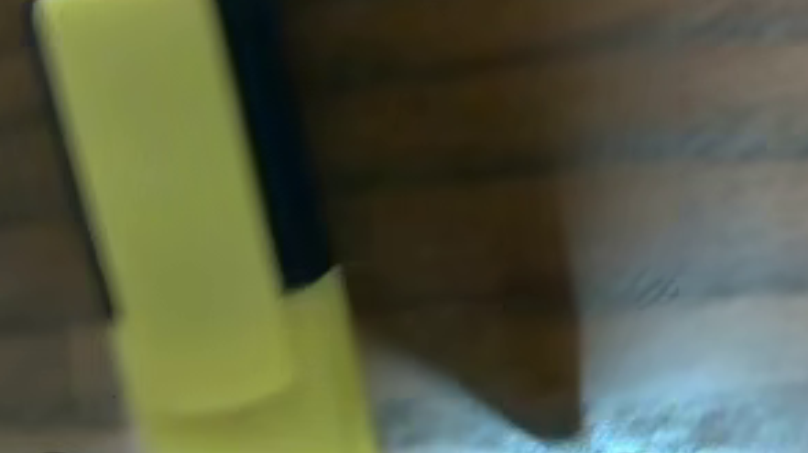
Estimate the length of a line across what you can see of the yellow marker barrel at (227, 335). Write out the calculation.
Actual span ≈ 2.3 cm
Edge pixels: (119, 362), (346, 306)
Span in the image = √((346 - 119)² + (362 - 306)²) = 234 px
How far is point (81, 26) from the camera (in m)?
0.080
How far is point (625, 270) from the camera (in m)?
0.100
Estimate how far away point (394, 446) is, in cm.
10.7
